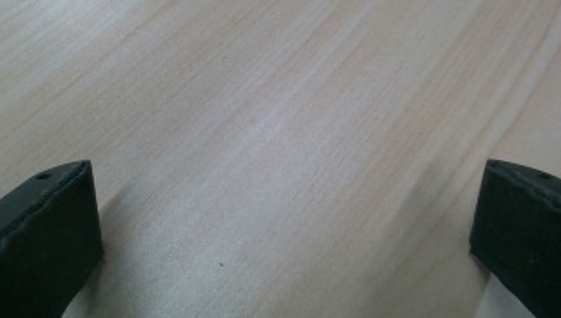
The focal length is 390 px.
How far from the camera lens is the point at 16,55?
0.118 meters

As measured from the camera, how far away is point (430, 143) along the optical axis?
11.7 cm

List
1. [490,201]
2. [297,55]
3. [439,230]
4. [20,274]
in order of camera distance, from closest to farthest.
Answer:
[20,274] → [490,201] → [439,230] → [297,55]

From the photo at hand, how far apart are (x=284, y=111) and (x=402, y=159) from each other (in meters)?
0.037

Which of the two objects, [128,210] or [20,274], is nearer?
[20,274]

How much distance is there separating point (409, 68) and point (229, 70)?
5.8cm

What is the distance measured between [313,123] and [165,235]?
53mm

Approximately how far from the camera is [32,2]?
129 millimetres

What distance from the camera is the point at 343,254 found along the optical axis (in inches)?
3.95

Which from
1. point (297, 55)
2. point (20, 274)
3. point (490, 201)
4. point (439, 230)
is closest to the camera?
point (20, 274)

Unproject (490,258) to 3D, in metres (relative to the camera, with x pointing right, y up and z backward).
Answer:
(0.048, -0.023, -0.092)

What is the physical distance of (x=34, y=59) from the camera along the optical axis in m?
0.118

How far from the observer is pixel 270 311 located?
93 mm

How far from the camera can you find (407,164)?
0.371ft

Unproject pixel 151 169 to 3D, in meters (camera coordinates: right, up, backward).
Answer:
(-0.036, -0.003, -0.106)

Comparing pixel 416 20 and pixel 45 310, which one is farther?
pixel 416 20

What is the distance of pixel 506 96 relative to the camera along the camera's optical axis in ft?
0.415

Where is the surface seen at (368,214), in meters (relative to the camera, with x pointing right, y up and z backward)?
(0.023, -0.015, -0.106)

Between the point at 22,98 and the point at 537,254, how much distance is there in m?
0.137

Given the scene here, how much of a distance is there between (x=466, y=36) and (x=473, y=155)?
4.7 cm

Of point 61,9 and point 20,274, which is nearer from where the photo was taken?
point 20,274

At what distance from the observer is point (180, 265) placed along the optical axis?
0.313ft

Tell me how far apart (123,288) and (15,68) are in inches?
3.21
